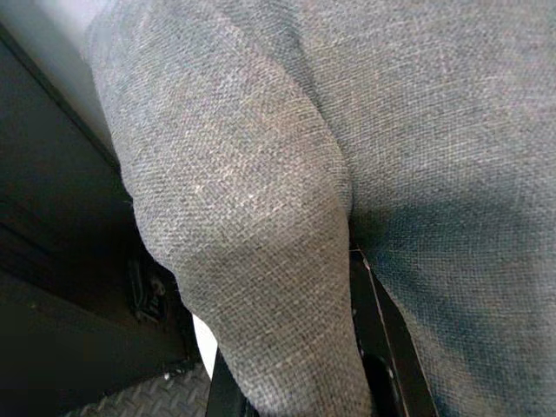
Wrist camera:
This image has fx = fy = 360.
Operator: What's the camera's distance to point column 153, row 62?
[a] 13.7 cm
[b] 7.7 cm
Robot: [b] 7.7 cm
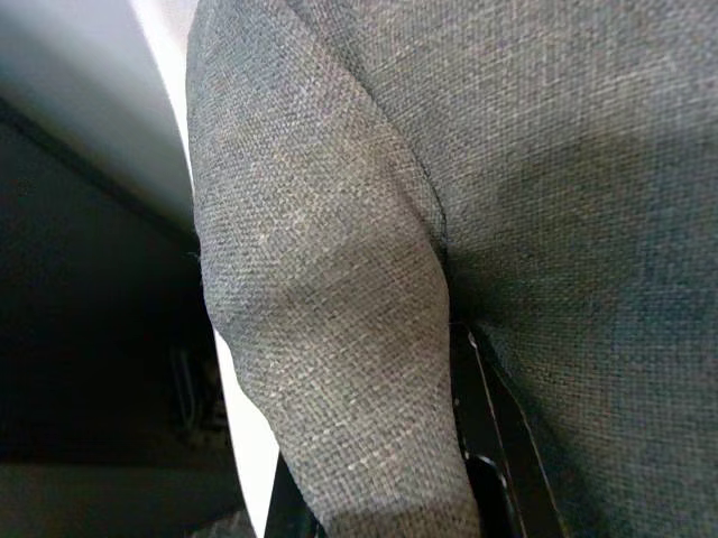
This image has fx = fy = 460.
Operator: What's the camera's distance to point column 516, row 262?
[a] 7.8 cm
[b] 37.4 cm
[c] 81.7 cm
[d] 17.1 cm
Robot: [a] 7.8 cm
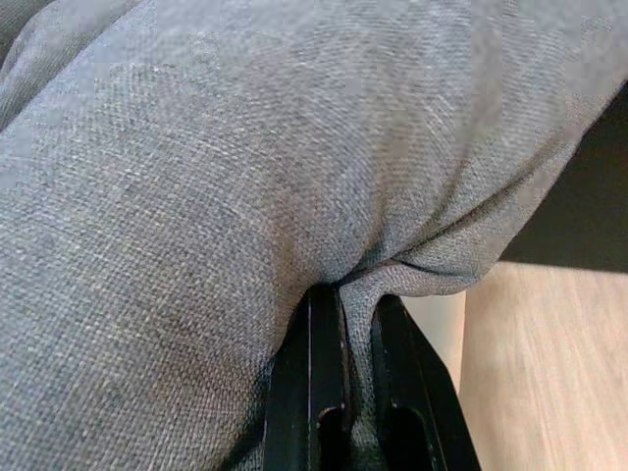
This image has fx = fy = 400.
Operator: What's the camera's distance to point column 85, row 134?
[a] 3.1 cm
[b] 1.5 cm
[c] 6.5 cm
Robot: [c] 6.5 cm
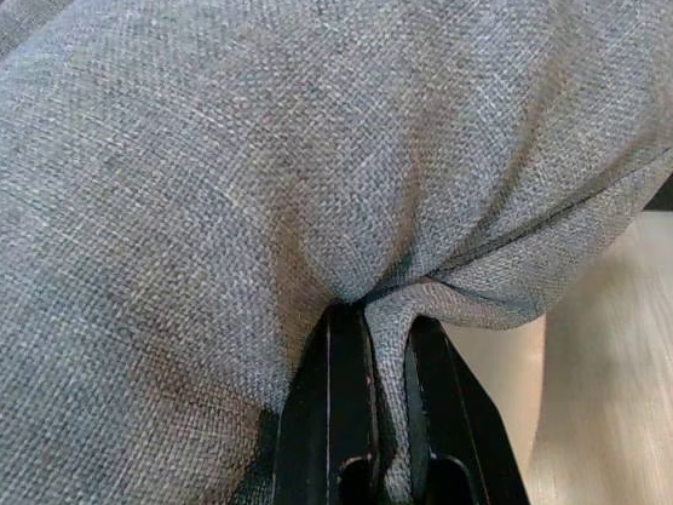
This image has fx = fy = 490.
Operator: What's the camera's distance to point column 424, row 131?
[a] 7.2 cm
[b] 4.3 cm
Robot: [a] 7.2 cm
